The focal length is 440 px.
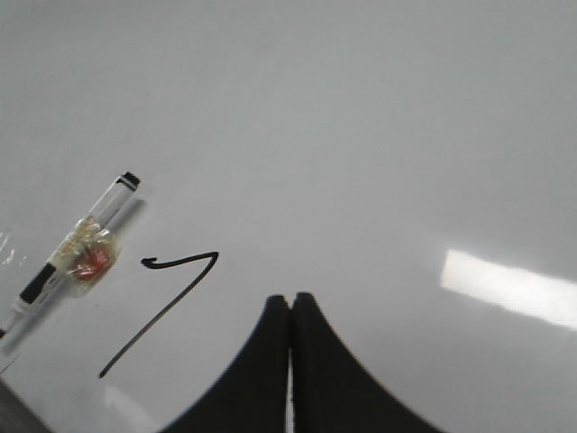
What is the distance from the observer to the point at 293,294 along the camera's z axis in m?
0.257

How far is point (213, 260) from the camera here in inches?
11.27

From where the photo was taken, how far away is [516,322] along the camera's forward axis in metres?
0.212

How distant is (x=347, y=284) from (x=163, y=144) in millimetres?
200

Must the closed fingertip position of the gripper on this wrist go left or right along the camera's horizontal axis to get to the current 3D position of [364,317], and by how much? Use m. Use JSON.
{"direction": "right", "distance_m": 0.038}

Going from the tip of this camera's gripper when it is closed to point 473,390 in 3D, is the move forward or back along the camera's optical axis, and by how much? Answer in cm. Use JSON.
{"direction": "forward", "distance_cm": 8.7}

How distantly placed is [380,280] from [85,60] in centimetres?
39.5

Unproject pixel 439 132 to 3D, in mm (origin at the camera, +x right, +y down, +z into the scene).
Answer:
(93, -47, 279)

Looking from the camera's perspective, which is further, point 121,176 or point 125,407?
point 121,176

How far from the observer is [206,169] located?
332 mm

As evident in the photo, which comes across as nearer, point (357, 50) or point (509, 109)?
point (509, 109)

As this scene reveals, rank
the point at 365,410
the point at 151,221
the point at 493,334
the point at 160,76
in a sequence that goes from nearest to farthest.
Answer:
1. the point at 365,410
2. the point at 493,334
3. the point at 151,221
4. the point at 160,76

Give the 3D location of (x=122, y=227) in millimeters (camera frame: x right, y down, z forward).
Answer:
(-126, 15, 329)

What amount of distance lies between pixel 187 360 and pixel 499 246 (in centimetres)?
18.4

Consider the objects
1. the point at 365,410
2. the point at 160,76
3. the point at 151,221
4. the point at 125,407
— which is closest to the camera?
the point at 365,410

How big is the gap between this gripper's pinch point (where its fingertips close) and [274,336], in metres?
0.028

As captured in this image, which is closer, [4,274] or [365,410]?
[365,410]

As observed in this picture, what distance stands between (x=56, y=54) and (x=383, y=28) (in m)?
0.364

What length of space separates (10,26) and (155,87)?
0.308 metres

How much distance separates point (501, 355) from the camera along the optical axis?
207mm

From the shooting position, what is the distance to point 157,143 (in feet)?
1.196

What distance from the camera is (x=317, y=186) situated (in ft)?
0.952

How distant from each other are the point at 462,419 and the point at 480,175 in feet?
0.426

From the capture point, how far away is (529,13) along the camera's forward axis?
0.987 feet

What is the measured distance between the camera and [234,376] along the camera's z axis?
0.250ft

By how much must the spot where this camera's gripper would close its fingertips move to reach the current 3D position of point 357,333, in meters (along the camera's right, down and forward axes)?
(0.034, 0.035, 0.118)

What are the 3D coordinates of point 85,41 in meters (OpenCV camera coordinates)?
(-0.225, -0.181, 0.484)
